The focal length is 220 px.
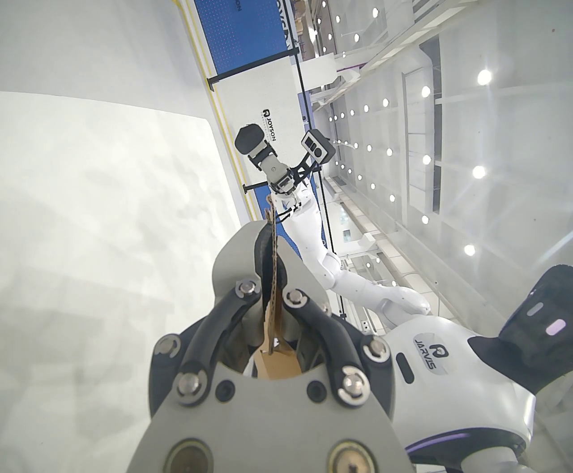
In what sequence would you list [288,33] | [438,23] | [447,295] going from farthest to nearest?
[447,295] > [438,23] > [288,33]

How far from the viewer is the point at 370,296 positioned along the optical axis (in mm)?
679

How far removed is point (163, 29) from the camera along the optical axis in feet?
5.85

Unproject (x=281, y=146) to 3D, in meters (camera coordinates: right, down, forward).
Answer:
(0.110, -1.333, 3.023)

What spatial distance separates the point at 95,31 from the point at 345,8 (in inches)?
240.84

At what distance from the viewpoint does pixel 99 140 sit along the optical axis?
0.27m

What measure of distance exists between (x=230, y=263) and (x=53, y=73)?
1.32 m

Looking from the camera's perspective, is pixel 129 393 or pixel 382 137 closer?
pixel 129 393

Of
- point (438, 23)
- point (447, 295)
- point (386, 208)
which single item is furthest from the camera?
point (386, 208)

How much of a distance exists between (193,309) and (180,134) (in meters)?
0.40

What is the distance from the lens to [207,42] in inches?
99.58

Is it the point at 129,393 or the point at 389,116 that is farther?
the point at 389,116

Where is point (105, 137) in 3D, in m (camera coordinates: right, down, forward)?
(-0.231, -0.141, 0.281)

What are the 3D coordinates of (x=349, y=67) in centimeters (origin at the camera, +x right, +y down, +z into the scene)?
(174.9, -398.8, 475.3)

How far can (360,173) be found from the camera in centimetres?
702.8

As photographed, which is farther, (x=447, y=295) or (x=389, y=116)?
(x=389, y=116)

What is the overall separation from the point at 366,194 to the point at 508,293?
4.51 m

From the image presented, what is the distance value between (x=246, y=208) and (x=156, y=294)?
10.714 feet

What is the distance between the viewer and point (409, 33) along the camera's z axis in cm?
342.8

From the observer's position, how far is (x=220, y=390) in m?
0.06

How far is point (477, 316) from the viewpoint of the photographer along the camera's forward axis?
380.4 cm

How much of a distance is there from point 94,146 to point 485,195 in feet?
15.71

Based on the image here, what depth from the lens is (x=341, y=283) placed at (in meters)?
0.70
